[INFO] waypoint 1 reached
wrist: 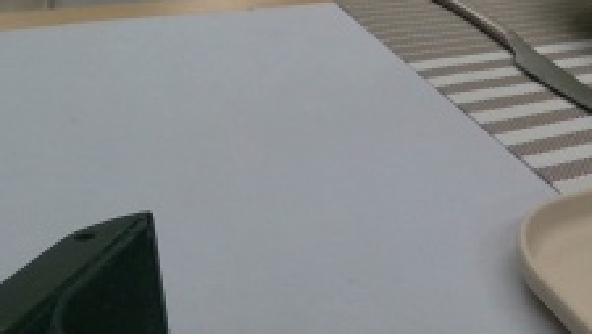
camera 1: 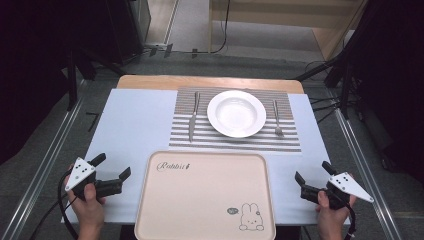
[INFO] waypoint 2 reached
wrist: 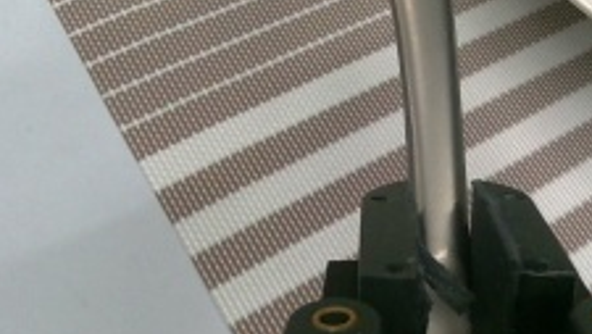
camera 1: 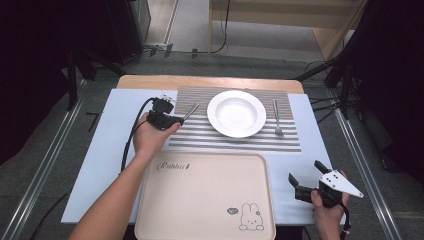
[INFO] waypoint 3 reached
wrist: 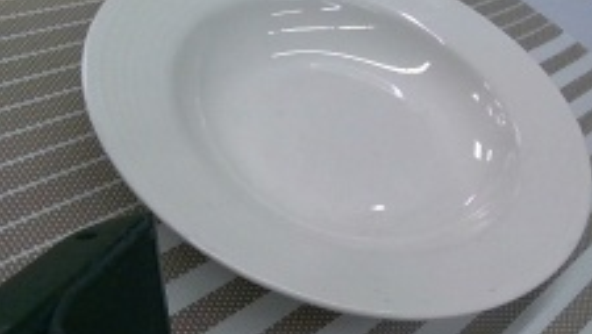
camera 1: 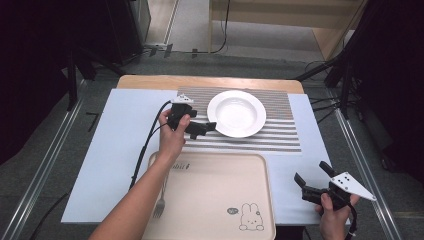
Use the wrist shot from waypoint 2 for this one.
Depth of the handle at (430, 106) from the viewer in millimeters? 97 millimetres
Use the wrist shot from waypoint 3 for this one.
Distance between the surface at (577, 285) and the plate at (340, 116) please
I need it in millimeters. 135 millimetres
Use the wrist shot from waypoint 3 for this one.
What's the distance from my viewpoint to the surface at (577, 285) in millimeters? 241 millimetres
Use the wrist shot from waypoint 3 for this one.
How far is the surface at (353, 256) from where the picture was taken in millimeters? 195 millimetres
